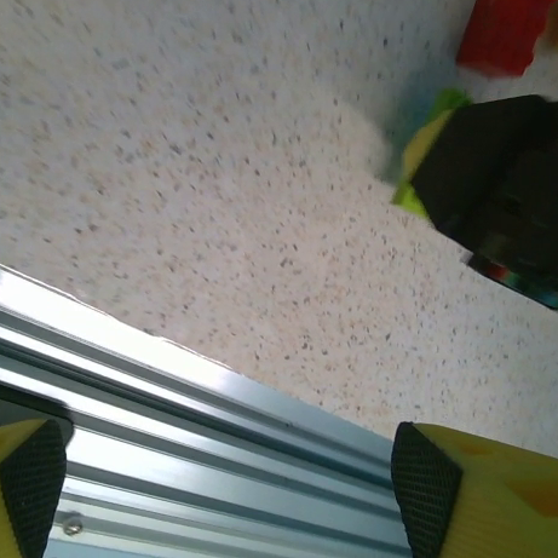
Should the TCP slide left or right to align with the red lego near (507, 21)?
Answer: Right.
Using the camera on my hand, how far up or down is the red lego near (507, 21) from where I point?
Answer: Up by 7.9 centimetres.
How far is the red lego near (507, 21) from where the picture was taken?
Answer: 23.8 centimetres.
